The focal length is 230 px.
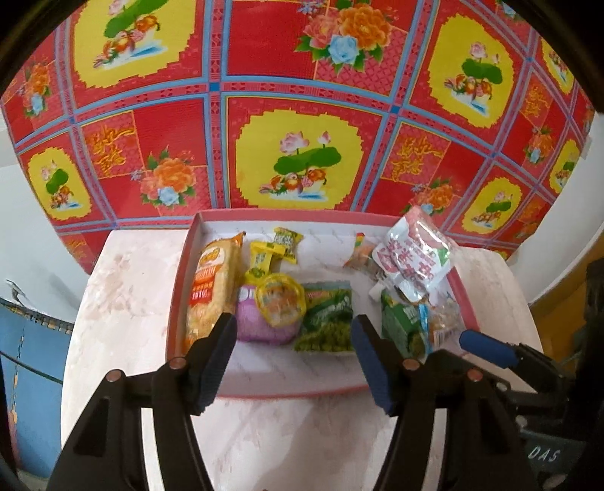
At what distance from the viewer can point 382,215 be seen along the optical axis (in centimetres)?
25.2

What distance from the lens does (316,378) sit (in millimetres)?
165

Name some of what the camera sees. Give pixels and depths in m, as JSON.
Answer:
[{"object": "pink-rimmed tray", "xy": [279, 389], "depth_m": 0.157}, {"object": "yellow-lidded jelly cup", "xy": [279, 300], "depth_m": 0.166}, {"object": "pale marble-look tabletop", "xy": [125, 302], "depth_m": 0.177}, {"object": "white-and-pink pouch", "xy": [412, 257], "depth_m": 0.196}, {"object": "orange cracker packet", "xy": [211, 287], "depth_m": 0.166}]

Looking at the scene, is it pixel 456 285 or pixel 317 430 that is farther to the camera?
pixel 456 285

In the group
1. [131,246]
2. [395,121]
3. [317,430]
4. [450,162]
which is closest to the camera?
[317,430]

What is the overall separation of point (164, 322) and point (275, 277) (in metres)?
0.108

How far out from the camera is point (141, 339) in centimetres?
16.1

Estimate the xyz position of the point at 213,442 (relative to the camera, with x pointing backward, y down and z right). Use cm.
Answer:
(-12.3, 13.6, -5.8)

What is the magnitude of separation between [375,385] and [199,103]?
0.210 metres

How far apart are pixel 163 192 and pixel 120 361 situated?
16.8 centimetres

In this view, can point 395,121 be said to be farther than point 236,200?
No

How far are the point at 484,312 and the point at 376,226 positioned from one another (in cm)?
19.4

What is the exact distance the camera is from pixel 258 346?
0.575 feet

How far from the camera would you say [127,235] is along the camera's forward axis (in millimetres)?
226

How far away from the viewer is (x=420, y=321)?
16.4 cm

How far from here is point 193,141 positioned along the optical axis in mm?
166

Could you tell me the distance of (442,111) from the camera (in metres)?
0.147

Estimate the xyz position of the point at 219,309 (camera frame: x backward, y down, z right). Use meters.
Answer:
(-0.155, 0.037, -0.052)
